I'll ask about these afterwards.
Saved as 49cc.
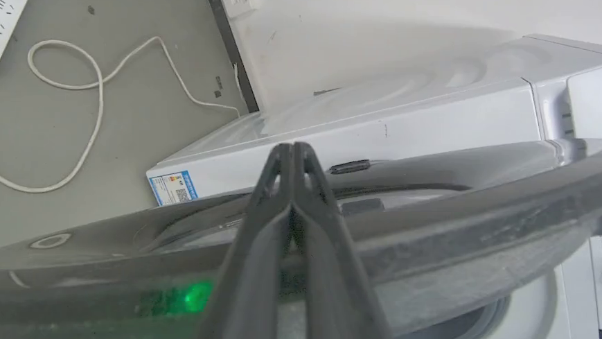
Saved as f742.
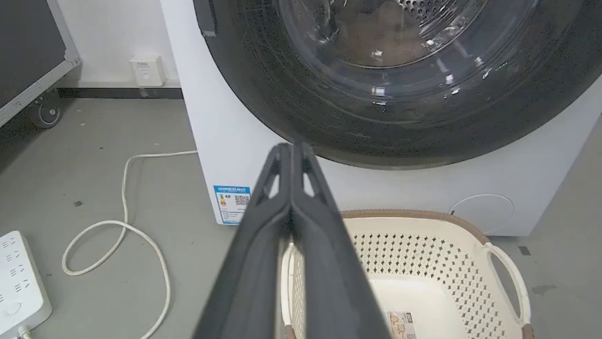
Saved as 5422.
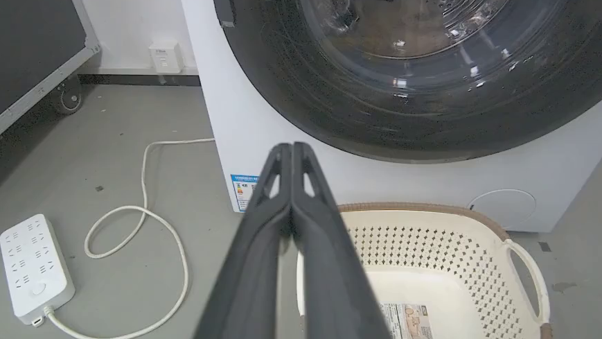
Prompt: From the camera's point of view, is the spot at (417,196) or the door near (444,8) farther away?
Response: The spot at (417,196) is deeper.

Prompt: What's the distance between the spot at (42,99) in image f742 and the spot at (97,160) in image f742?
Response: Close to 31.7cm.

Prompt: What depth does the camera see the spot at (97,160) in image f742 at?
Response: 93.7cm.

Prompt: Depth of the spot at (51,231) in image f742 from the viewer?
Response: Estimated at 75.7cm.

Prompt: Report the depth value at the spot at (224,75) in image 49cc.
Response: Around 107.9cm.

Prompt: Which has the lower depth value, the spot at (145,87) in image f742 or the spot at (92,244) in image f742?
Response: That would be the spot at (92,244) in image f742.

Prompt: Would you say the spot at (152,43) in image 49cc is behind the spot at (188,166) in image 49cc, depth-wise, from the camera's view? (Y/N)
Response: Y

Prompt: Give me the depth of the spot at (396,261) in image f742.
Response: Roughly 62.0cm from the viewpoint.

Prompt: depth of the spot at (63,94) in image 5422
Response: The depth is 104.4cm.

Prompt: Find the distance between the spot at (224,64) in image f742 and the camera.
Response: Maybe 43.0cm.

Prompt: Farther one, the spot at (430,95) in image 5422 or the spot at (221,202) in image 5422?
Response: It would be the spot at (221,202) in image 5422.

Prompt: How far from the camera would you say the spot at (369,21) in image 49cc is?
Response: The camera is 97.8cm from the spot at (369,21) in image 49cc.

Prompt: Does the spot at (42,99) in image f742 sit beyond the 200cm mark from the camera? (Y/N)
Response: N

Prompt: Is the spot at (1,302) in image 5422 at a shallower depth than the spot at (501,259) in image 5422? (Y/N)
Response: N

